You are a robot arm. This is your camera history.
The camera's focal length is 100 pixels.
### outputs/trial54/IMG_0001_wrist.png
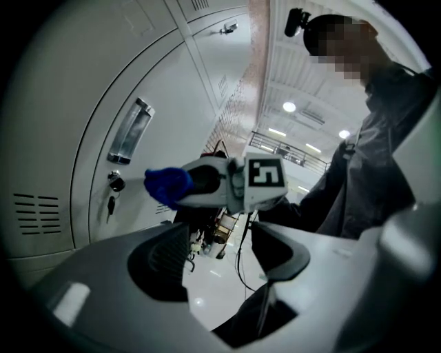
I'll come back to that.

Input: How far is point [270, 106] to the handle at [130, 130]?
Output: 228.7 inches
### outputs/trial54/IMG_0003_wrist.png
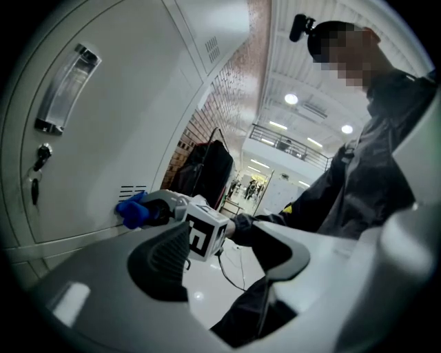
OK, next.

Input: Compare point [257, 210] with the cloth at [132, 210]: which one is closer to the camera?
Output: the cloth at [132, 210]
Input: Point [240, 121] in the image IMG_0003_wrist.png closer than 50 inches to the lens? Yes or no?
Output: no
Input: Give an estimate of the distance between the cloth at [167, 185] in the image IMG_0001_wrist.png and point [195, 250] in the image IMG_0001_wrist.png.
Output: 48.9 inches
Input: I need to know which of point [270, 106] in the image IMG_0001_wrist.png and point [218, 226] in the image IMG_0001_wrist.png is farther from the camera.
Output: point [270, 106] in the image IMG_0001_wrist.png
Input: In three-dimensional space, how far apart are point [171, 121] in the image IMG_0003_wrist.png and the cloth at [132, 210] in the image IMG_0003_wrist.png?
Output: 8.2 inches
